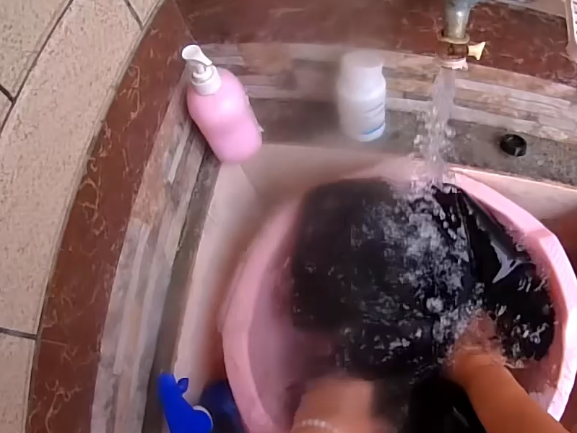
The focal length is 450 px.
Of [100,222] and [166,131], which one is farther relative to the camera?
[166,131]

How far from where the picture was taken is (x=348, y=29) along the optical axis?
0.45 meters

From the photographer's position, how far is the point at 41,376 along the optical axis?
1.030 feet

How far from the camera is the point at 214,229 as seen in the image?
0.58 meters

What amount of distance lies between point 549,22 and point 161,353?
0.55 meters

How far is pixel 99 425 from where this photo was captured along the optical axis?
39.2 cm

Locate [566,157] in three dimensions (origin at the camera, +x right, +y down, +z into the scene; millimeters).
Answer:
(361, -92, 507)

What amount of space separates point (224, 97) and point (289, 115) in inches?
6.01

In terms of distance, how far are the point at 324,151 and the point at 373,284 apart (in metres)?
0.21

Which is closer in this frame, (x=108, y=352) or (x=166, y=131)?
(x=108, y=352)

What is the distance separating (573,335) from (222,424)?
0.49 metres

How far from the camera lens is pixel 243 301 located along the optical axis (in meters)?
0.51

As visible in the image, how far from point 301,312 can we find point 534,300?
28.1 cm

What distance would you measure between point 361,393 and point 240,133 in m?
0.33

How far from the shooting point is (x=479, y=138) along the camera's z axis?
0.54 m

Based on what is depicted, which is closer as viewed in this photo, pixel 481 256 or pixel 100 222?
pixel 100 222

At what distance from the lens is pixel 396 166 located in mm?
553

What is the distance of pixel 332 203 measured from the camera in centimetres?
50.7

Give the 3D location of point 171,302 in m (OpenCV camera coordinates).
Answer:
(-0.146, 0.101, 0.530)

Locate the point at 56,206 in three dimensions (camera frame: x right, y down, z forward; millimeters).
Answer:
(-193, -15, 336)

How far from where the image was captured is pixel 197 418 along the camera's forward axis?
0.43 metres
